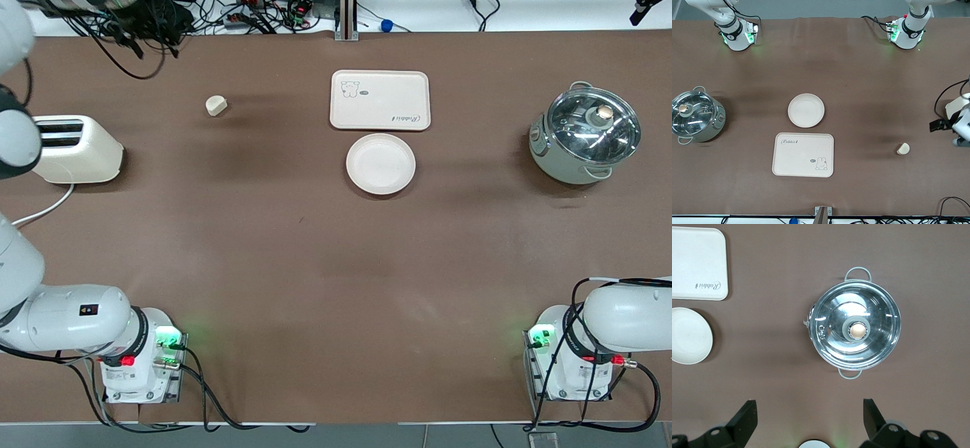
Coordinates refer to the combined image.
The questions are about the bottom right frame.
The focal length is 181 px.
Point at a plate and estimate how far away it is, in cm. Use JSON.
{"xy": [688, 336], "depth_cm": 63.2}
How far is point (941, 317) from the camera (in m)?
0.596
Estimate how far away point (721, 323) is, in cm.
62.4
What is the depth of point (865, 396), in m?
0.658
